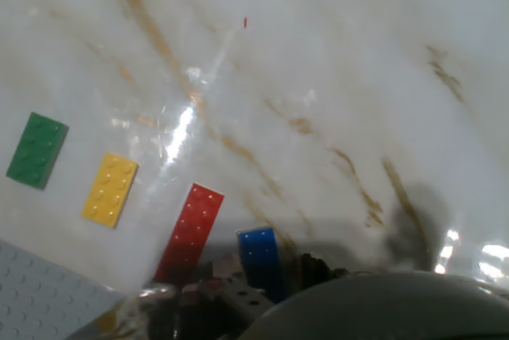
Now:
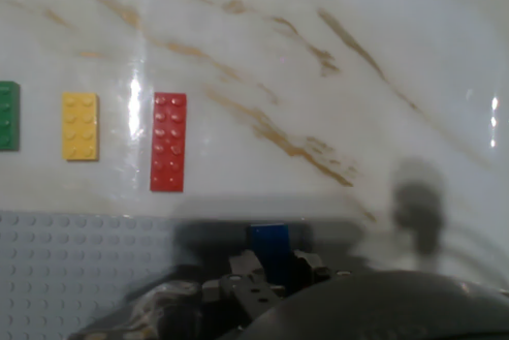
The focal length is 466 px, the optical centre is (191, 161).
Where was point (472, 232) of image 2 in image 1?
out of view
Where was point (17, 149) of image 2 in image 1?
[42, 188]
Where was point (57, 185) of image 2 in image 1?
[66, 236]
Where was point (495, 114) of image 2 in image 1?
out of view
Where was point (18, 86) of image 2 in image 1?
[66, 129]
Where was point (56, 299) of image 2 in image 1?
out of view
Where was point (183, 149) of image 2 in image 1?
[201, 248]
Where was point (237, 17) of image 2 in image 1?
[301, 137]
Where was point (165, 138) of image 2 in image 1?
[188, 231]
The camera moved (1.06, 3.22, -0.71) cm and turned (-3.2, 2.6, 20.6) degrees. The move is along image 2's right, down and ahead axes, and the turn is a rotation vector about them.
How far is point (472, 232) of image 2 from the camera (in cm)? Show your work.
Match in image 1: out of view, so can't triangulate
Depth by eye ~ 24.2 cm
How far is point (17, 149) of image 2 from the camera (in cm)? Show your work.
Match in image 1: (42, 188)
Lens distortion: small
Without the rotation = (42, 188) rotated by (3.2, -2.6, -20.6) degrees = (34, 218)
Shift in y = 218 - 149 = 69 px
Pixels from centre = 218 - 161 = 57 px
Depth = (focal length * move down - pixels from centre * move ahead) / shift = (466 * 3.22 - 57 * (-0.71)) / 69 = (1500.52 - (-40.47)) / 69 = 1540.99 / 69 = 22.3 cm
